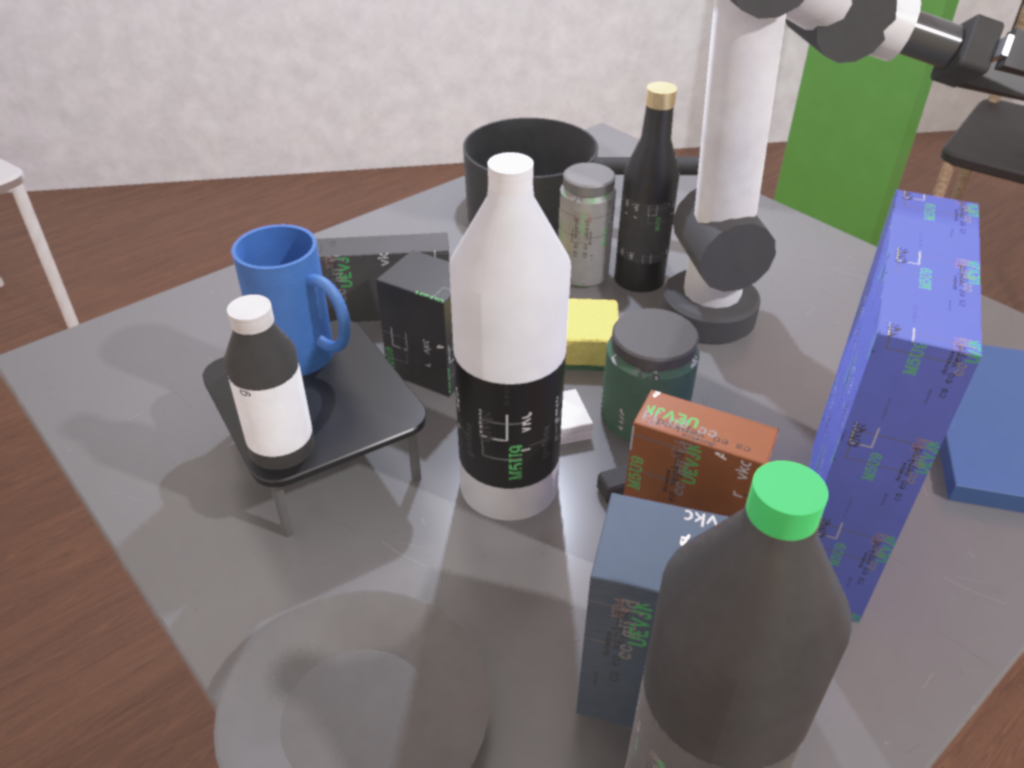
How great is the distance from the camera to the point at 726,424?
594 millimetres

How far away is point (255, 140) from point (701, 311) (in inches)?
92.04

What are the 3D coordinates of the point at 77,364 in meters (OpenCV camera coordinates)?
(-0.453, -0.020, 0.902)

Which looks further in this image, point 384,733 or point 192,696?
point 192,696

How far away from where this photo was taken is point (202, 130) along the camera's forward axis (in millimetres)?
2825

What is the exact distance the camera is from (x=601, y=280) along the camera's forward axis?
39.74 inches

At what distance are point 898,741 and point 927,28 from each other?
654mm

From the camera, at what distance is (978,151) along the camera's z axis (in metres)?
2.092

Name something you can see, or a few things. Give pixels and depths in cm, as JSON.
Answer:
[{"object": "mug", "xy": [293, 290], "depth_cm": 71.1}]

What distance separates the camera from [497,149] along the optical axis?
1.160 m

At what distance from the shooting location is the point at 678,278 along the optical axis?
96.7cm

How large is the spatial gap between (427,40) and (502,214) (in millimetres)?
2392

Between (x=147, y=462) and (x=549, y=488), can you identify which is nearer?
(x=549, y=488)

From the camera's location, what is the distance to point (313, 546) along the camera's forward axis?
72.3 centimetres

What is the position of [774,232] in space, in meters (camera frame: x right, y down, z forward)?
(0.337, -0.195, 1.111)

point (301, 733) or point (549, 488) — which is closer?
point (301, 733)

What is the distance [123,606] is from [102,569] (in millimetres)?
111

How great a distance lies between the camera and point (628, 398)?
0.779m
